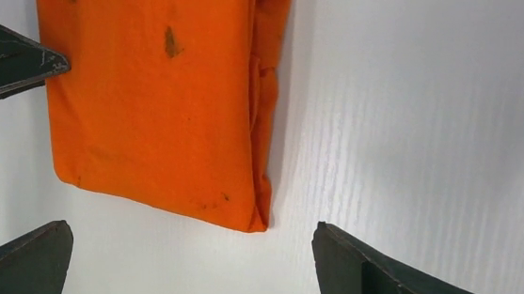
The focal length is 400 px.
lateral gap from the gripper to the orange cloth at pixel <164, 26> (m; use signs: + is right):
-0.021
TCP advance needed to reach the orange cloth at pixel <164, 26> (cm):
17.4
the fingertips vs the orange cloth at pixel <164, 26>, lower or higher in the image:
lower
